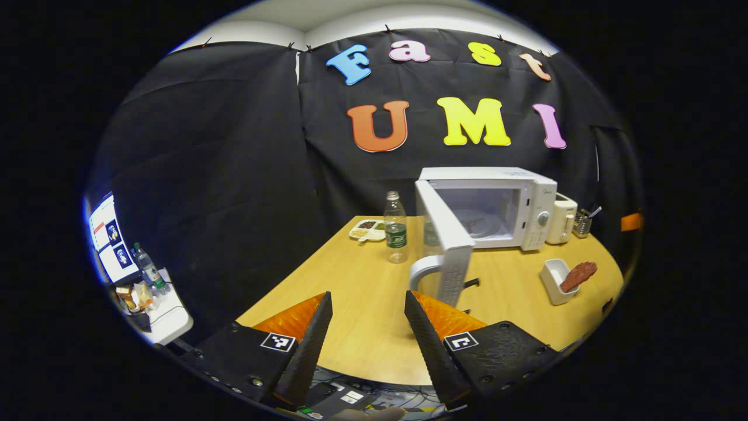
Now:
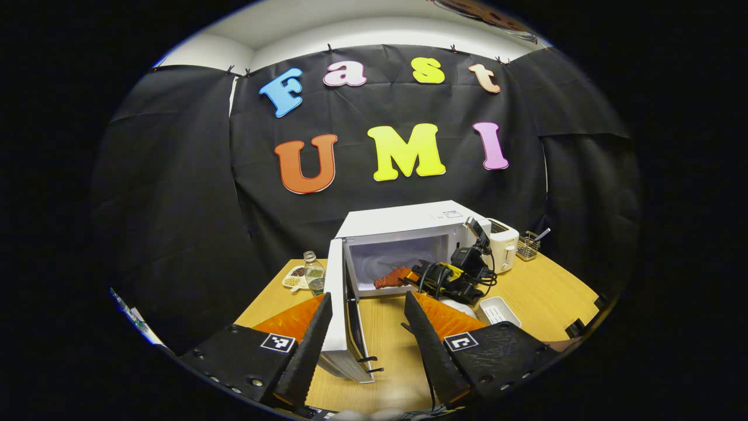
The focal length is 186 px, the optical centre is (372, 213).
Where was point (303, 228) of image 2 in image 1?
[372, 185]
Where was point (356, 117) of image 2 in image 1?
[425, 87]
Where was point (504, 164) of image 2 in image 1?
[562, 144]
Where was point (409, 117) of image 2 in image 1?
[474, 92]
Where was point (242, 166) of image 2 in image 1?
[313, 127]
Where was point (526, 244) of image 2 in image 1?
[581, 220]
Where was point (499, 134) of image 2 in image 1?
[556, 117]
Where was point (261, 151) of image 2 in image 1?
[333, 114]
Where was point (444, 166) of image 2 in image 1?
[509, 138]
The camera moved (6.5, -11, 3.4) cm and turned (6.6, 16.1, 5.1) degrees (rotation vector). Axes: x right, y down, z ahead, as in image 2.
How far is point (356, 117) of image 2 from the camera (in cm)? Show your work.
Same point in image 1: (425, 87)
Lens distortion: too large to triangulate
Depth ≈ 74.4 cm
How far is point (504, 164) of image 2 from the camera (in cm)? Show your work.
Same point in image 1: (562, 144)
Lens distortion: too large to triangulate
Depth ≈ 76.5 cm
